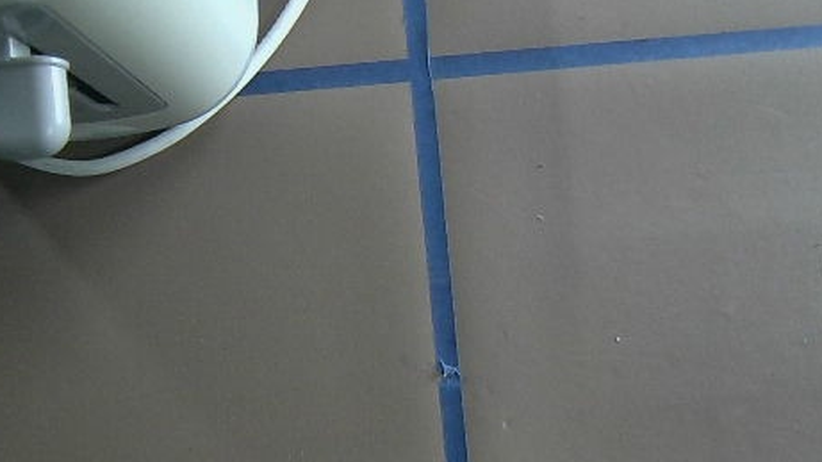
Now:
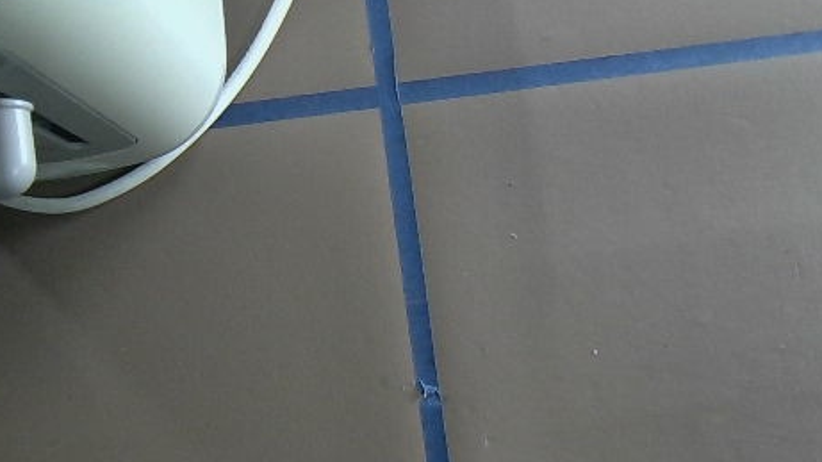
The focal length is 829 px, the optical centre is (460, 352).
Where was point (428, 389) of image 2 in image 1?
[448, 370]
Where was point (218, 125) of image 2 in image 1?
[246, 93]
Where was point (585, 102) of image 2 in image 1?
[619, 85]
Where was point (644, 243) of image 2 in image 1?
[672, 231]
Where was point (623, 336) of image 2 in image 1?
[646, 324]
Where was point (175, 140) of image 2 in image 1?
[203, 105]
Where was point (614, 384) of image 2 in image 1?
[635, 372]
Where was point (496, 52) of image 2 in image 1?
[531, 30]
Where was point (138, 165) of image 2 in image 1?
[164, 129]
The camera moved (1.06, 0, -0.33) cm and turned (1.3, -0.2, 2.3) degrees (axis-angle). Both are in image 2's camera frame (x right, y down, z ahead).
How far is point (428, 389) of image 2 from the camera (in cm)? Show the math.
In image 1: (448, 370)
Lens distortion: small
Corrected for the turn = (448, 370) rotated by (-1.3, 0.2, -2.3) degrees = (452, 389)
Disparity in x = 452 - 428 = 24 px
Pixels from centre = 452 - 460 = -8 px
Depth = (focal length × move right - pixels from centre × move ahead) / disparity = (829 × 1.06 - (-8) × (-0.33)) / 24 = (878.74 - 2.64) / 24 = 876.1 / 24 = 36.5 cm
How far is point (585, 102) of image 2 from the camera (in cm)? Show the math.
In image 1: (619, 85)
Lens distortion: small
Corrected for the turn = (619, 85) rotated by (-1.3, 0.2, -2.3) degrees = (610, 99)
Disparity in x = 610 - 585 = 25 px
Pixels from centre = 610 - 460 = 150 px
Depth = (focal length × move right - pixels from centre × move ahead) / disparity = (829 × 1.06 - 150 × (-0.33)) / 25 = (878.74 - (-49.5)) / 25 = 928.24 / 25 = 37.1 cm
